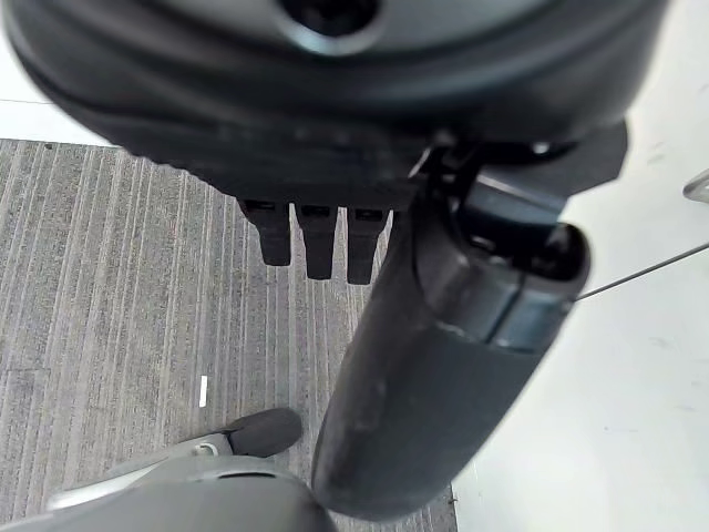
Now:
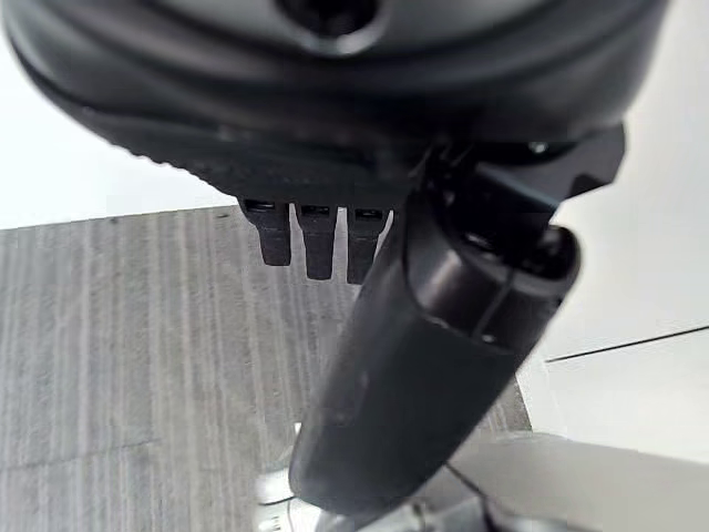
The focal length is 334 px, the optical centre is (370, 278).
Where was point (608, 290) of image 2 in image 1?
hidden
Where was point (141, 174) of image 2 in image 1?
hidden
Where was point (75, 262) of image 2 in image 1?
[0, 178]
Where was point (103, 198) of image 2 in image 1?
[41, 118]
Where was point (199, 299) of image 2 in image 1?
[124, 237]
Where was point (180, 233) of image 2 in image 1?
[116, 169]
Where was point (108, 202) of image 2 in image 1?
[46, 122]
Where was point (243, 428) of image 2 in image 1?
[143, 372]
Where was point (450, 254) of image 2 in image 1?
moved
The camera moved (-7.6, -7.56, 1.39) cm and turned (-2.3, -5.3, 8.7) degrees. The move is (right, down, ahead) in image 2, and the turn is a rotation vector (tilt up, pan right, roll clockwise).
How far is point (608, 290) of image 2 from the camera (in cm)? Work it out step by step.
Match in image 1: hidden, so can't triangulate
Depth ≈ 42.3 cm
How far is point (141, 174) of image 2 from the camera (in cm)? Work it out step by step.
Match in image 1: hidden, so can't triangulate
Depth ≈ 56.9 cm
